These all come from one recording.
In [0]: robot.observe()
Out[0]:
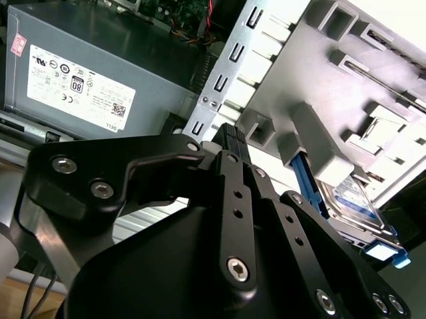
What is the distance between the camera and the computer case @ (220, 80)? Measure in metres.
0.175

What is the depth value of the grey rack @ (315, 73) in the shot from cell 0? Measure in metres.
0.333

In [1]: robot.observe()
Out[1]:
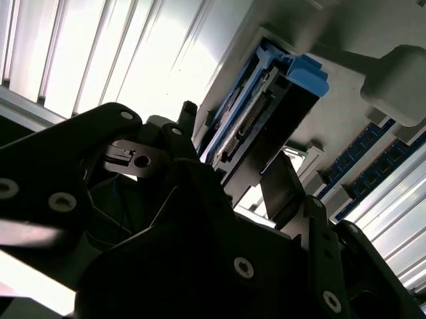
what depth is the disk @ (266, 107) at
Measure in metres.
0.118

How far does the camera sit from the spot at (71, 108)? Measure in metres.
0.292

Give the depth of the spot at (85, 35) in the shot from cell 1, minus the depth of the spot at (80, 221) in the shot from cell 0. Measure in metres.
0.187

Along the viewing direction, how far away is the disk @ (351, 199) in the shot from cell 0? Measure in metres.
0.309

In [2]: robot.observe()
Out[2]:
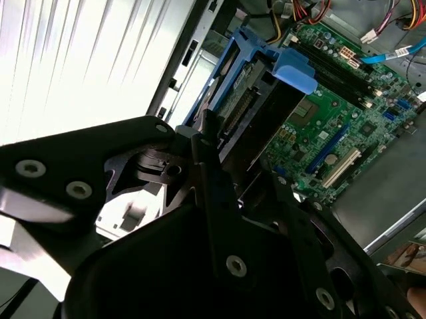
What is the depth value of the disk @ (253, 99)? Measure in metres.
0.130

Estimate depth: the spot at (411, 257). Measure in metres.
0.542

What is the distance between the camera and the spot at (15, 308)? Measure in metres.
1.188

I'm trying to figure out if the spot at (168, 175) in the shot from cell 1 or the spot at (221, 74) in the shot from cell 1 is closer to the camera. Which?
spot at (168, 175) in the shot from cell 1

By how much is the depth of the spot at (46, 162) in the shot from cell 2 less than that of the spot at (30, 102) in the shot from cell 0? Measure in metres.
0.135

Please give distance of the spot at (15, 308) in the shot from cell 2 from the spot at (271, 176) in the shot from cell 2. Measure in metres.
1.561

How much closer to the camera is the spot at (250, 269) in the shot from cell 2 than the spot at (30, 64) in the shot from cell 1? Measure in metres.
0.204

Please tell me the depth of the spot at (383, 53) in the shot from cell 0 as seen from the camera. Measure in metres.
0.314

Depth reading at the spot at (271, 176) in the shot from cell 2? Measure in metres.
0.127

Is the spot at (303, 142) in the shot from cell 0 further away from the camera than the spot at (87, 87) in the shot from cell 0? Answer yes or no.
yes

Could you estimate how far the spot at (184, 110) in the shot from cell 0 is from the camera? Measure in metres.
0.204

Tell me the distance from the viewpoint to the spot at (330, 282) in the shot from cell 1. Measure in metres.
0.074

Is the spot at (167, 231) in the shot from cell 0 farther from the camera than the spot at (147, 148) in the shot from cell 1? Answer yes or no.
no

